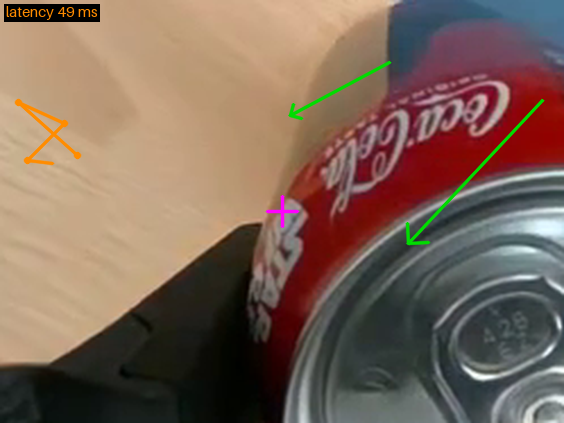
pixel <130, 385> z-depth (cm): 7
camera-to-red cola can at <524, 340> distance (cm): 7
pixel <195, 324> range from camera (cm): 8
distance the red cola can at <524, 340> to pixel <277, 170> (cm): 12
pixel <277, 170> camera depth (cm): 19
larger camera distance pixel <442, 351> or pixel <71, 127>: pixel <71, 127>
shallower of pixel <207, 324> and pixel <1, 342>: pixel <207, 324>
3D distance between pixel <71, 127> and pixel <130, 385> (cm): 13
